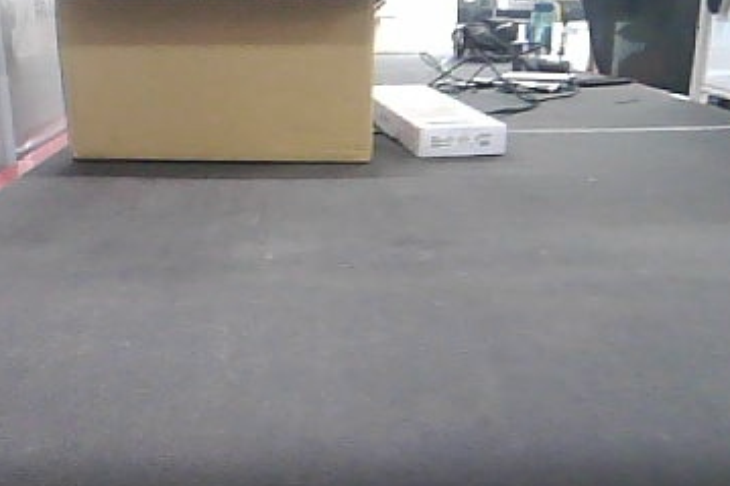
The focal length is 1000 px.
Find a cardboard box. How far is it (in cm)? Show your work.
Position in the image: (177, 74)
Edge pixels: (61, 71), (370, 75)
Size in pixels = √((370 - 61)² + (75 - 71)²) = 309 px
Actual size ≈ 44.2 cm
Depth = focal length · actual size / size in pixels = 1000 · 44.2 / 309 = 143.0 cm
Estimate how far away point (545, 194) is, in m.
1.274
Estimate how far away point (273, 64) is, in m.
1.436
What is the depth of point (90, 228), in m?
1.111
